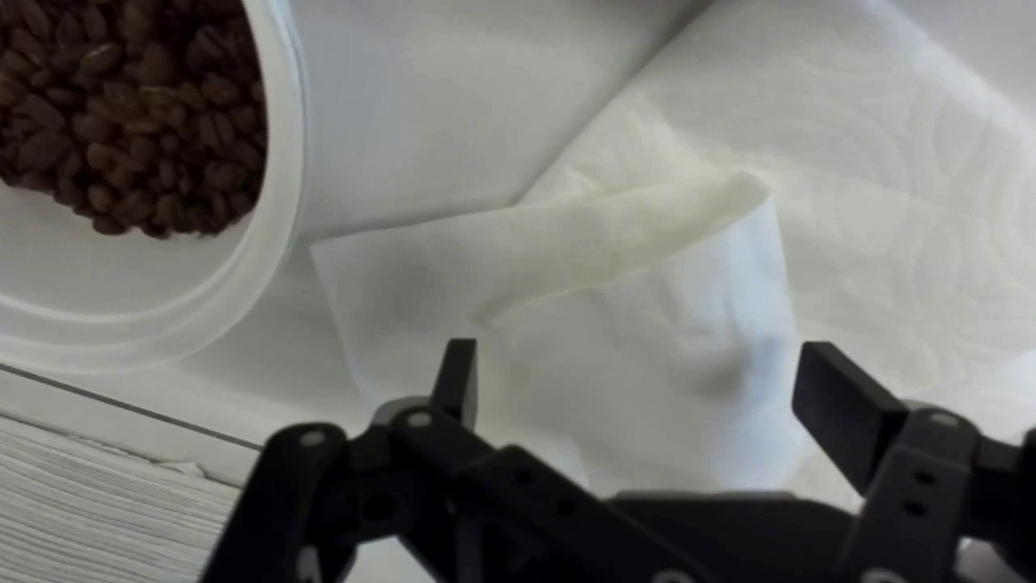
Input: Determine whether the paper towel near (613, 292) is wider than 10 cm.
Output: No.
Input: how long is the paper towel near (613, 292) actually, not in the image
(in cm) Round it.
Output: Roughly 14 cm.
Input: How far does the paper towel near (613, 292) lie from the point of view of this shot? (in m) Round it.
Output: I'd estimate 0.16 m.
